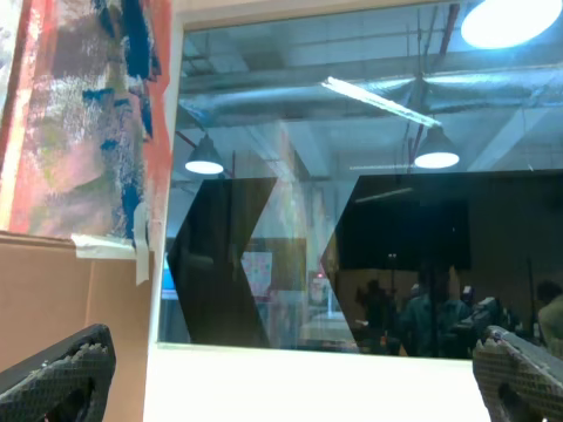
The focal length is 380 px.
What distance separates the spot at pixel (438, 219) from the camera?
about 33.8 inches

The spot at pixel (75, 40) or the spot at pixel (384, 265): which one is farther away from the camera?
the spot at pixel (384, 265)

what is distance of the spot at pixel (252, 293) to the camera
about 36.4 inches

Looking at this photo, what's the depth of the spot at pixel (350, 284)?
about 34.5 inches

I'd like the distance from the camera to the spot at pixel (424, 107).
about 35.8 inches

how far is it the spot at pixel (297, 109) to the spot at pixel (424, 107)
about 12.2 inches

